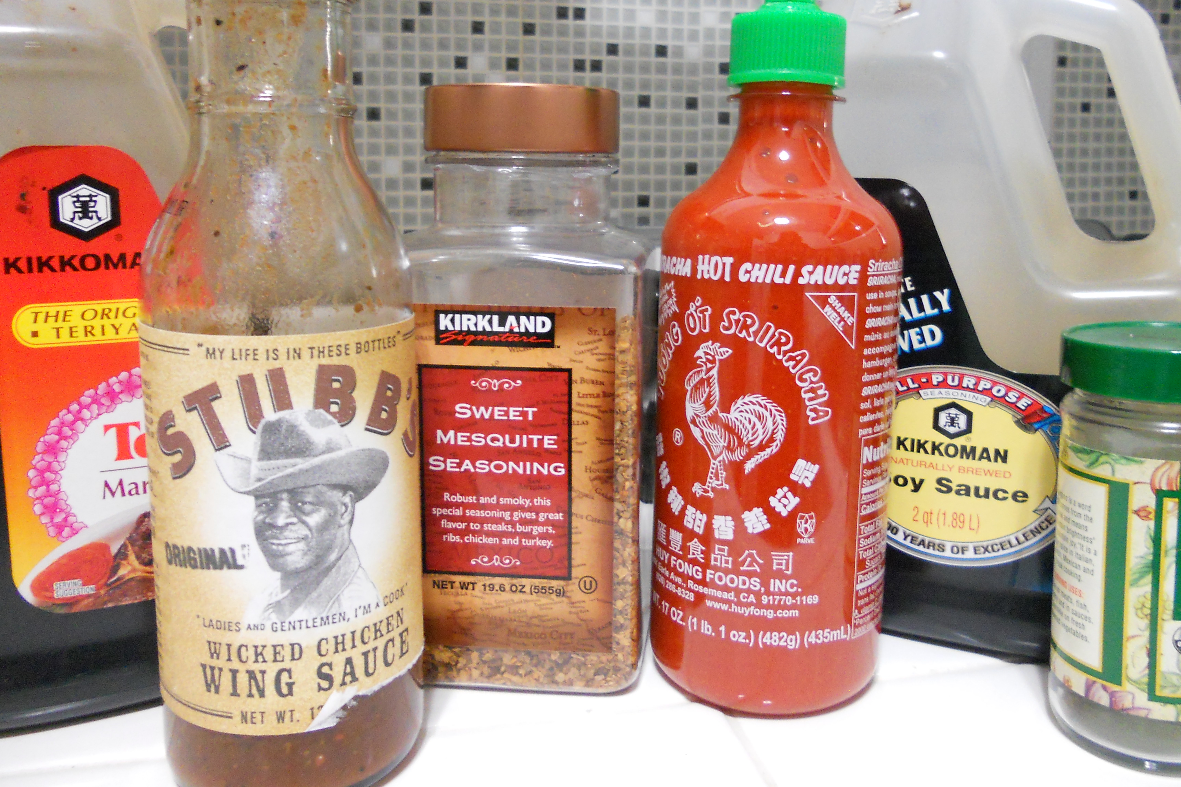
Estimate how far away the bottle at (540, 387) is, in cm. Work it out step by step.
Opposite edges: (525, 84), (525, 689)
Real size ≈ 18.5 cm
Size in the image = 689 - 84 = 605 px
Focal length ≈ 1070 px
Distance = focal length · real size / size in the image = 1070 · 18.5 / 605 = 32.7 cm
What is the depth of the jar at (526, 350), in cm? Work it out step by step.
Opposite edges: (526, 82), (526, 690)
Real size ≈ 18.6 cm
Size in the image = 690 - 82 = 608 px
Distance = focal length · real size / size in the image = 1070 · 18.6 / 608 = 32.7 cm
